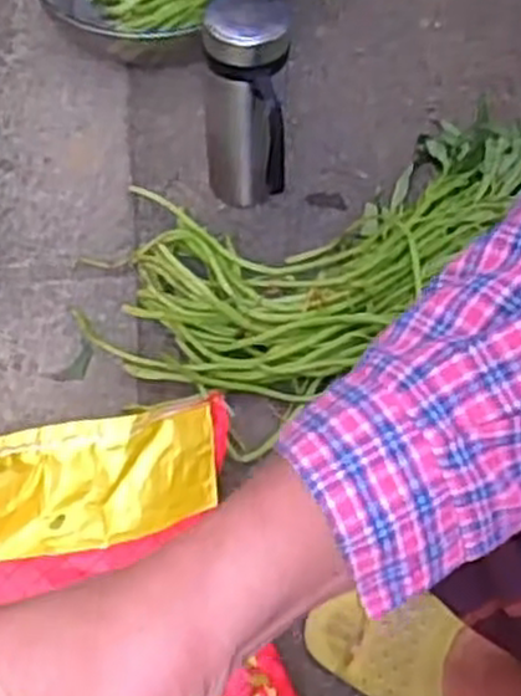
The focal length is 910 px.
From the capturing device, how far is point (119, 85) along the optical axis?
1.13m

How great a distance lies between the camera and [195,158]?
1068 mm

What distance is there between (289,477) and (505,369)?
79 millimetres

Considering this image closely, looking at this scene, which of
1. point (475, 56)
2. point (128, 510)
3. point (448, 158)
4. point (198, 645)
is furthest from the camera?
point (475, 56)

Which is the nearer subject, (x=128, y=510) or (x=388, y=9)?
(x=128, y=510)

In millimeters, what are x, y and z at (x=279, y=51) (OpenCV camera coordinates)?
(17, -278, 851)

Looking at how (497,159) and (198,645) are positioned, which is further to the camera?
(497,159)

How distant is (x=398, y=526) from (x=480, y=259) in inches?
4.09

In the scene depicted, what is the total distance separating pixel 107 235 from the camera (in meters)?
0.99

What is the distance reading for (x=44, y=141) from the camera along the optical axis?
1.06 metres

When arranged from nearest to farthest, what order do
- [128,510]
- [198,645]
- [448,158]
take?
1. [198,645]
2. [128,510]
3. [448,158]

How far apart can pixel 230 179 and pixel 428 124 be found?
26.7 cm

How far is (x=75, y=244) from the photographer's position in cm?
99.4

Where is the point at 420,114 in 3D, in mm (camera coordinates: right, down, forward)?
(194, -282, 1106)

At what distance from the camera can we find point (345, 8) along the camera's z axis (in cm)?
119.3

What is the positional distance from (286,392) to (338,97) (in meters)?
0.43

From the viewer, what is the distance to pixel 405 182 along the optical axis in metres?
1.04

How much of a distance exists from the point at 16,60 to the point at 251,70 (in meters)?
0.44

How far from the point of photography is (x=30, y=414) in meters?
0.89

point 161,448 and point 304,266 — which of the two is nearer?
point 161,448

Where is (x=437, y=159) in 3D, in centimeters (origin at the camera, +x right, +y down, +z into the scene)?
(20.1, -21.5, 104.4)

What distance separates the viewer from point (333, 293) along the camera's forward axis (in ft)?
2.92

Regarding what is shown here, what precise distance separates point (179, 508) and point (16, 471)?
15.4 cm
